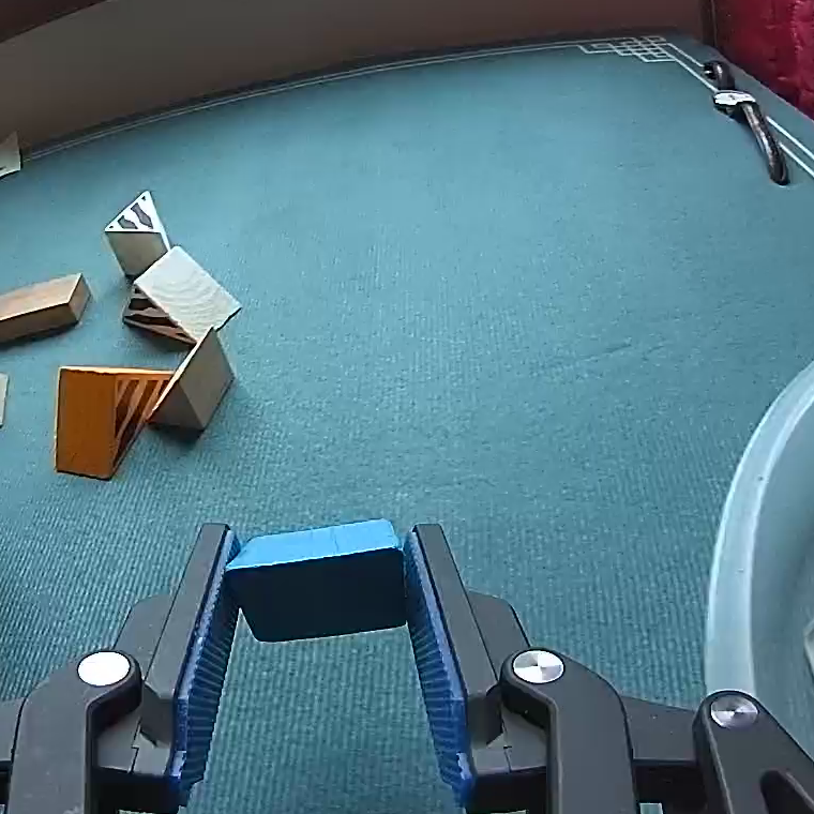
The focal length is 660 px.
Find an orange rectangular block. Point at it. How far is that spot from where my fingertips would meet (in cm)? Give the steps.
Where the fingertips would meet: pixel (332, 551), depth ≈ 12.9 cm
Orange rectangular block: pixel (100, 403), depth ≈ 23.9 cm
Ahead = object depth − fingertip depth = 23.9 − 12.9 = 11.0 cm
Right of the fingertips ≈ -8.7 cm
Down from the fingertips ≈ -2.4 cm
Total distance = √(ahead² + right² + down²) = √(11.0² + (-8.7)² + (-2.4)²) = 14.2 cm
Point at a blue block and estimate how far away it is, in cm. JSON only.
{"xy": [320, 582], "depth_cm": 11.2}
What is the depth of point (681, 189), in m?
0.296
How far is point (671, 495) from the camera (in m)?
0.178
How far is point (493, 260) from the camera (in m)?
0.285
